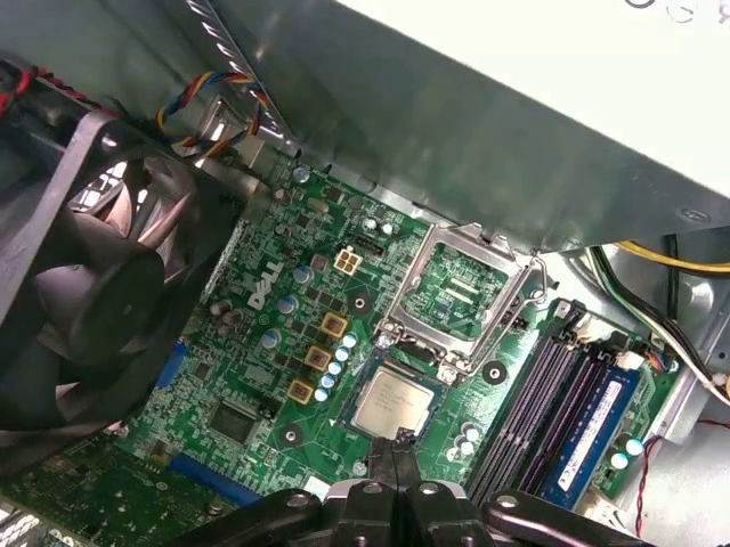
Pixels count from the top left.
1. whats closer to the camera the point at (386, 131) or the motherboard seen at (264, 377)
the point at (386, 131)
2. Quick sanity check: the cpu seen at (394, 401) more than 0.16 metres out from the camera? Return a boolean.
true
3. camera to the point at (535, 48) distance pls
0.084 metres
4. Depth to the point at (136, 38), please.
0.128 metres
5. For the point at (672, 239) and the point at (202, 263), which is farther from the camera?
the point at (672, 239)
6. Could you estimate how far the point at (705, 188) is from the camera?
0.083 metres
